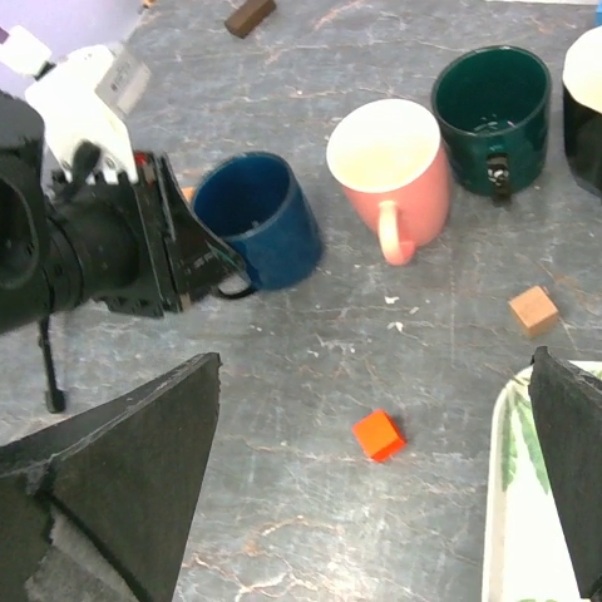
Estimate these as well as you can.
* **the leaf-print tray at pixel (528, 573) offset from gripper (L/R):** right by 9.4 centimeters
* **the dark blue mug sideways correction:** left by 11.3 centimeters
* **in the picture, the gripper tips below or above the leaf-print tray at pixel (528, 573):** above
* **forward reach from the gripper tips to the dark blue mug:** 28.2 centimeters
